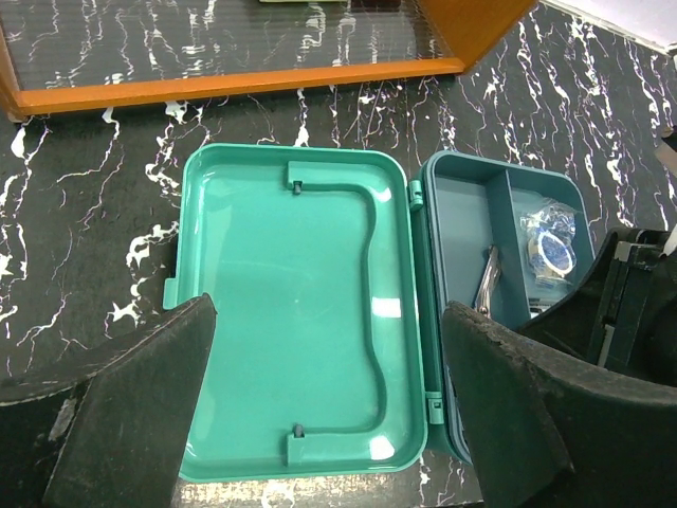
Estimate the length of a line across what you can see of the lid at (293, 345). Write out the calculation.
Physical size ≈ 21.4 cm
Edge pixels: (282, 147), (301, 475)
Size in pixels = √((301 - 282)² + (475 - 147)²) = 329 px
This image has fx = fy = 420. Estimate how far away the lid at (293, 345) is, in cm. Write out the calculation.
Distance from the camera = focal length · physical size / size in pixels = 420 · 21.4 / 329 = 27.3 cm
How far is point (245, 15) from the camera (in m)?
0.439
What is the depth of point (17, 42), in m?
0.345
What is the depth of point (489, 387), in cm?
10.4
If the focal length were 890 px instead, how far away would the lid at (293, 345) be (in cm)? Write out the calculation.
Distance from the camera = focal length · physical size / size in pixels = 890 · 21.4 / 329 = 57.9 cm
